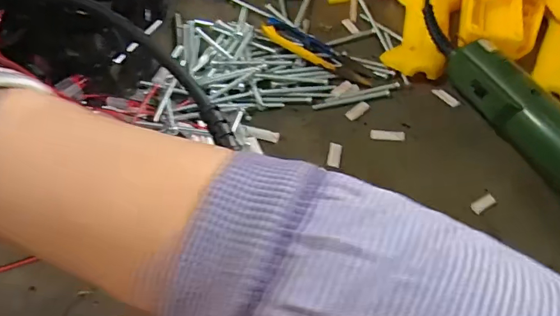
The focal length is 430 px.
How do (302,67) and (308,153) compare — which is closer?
(308,153)

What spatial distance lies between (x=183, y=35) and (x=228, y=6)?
5.6cm

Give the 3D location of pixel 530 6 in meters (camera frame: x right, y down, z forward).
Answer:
(0.220, -0.133, 0.379)

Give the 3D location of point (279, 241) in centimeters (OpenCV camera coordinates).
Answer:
(0.0, 2.5, 12.8)

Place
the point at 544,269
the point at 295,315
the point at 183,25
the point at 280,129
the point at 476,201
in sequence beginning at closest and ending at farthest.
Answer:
the point at 295,315 < the point at 544,269 < the point at 476,201 < the point at 280,129 < the point at 183,25

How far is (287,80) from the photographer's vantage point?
339 mm

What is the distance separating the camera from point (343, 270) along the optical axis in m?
0.121

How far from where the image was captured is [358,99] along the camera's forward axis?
33.5 centimetres

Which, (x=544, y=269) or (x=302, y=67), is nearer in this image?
(x=544, y=269)

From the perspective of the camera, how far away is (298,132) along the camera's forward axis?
1.056 ft

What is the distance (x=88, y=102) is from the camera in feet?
1.060

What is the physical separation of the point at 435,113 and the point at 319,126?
9.2 cm

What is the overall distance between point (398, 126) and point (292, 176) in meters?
0.205

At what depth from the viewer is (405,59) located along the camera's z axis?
34.0 centimetres

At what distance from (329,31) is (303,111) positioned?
91 millimetres

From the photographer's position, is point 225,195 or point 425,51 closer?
point 225,195

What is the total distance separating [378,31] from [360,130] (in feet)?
0.345

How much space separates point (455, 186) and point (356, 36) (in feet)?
0.508

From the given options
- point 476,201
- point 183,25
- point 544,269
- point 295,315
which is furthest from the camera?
point 183,25

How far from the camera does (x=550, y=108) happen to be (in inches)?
11.42

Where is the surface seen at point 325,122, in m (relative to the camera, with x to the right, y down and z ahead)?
(0.034, -0.027, 0.326)

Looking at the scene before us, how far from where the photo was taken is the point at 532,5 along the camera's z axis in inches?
14.88

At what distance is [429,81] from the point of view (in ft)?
1.129
